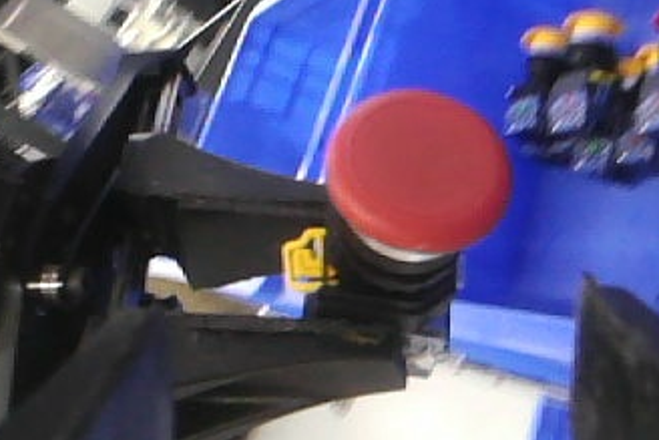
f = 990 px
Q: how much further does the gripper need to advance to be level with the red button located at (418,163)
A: 82 millimetres
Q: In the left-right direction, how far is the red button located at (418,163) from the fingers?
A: 10 millimetres to the right
